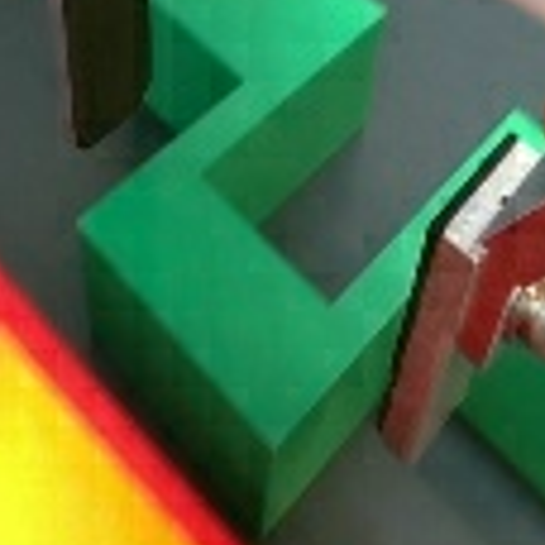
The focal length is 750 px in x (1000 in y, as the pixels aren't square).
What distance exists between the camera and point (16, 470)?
7.7cm

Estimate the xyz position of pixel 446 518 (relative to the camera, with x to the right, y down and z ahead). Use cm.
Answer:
(4.0, 4.2, 17.1)

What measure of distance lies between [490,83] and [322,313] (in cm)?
12.2

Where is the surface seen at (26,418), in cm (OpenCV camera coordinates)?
(-2.7, 1.2, 8.0)

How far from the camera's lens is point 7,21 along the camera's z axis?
0.25 m

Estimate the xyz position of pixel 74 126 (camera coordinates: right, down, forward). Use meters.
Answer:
(-0.045, -0.024, 0.169)

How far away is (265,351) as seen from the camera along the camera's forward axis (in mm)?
153

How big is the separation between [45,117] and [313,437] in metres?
0.12

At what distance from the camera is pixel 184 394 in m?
0.16

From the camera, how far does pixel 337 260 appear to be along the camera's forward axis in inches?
8.19

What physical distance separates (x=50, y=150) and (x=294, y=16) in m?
0.07

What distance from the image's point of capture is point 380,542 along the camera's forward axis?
166mm

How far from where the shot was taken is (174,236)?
16.6 cm

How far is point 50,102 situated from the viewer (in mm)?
229

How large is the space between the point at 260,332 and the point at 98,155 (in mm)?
88

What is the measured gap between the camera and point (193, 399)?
15.9 centimetres

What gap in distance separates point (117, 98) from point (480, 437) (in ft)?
0.34

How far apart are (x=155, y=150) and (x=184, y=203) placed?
0.182 ft
